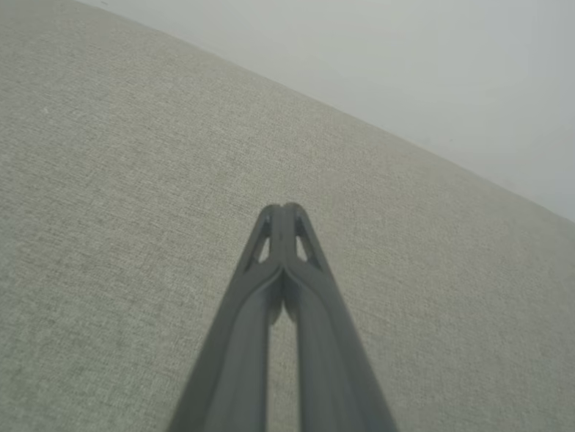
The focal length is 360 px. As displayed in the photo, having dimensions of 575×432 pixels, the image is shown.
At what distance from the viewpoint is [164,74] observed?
349 millimetres

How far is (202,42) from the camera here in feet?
2.035

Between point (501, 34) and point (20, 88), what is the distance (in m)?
0.641

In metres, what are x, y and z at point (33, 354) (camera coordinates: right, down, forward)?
(-0.110, 0.060, 0.159)

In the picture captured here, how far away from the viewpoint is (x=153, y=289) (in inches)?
7.68

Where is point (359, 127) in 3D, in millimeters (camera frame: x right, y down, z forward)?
(90, -110, 437)

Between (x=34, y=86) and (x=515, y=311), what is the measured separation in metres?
0.419

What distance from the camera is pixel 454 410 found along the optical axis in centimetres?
21.4

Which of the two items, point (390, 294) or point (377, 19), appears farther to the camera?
point (377, 19)

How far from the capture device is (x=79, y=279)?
0.603 ft

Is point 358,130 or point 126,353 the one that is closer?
point 126,353

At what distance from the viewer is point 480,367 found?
23.9cm

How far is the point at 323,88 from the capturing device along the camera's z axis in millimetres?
637

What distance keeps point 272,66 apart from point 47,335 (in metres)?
0.570

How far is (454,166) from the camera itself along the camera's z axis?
0.456 metres

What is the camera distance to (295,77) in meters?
0.632

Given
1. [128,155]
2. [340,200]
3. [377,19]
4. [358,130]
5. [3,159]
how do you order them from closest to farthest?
[3,159]
[128,155]
[340,200]
[358,130]
[377,19]

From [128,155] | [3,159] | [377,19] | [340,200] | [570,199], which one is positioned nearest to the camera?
[3,159]

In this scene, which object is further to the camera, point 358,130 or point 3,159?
point 358,130

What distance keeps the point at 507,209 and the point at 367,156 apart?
0.615 ft

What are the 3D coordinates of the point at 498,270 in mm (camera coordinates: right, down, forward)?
(188, 49, 316)

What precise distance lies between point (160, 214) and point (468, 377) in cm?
22.2

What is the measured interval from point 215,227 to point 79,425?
0.121m
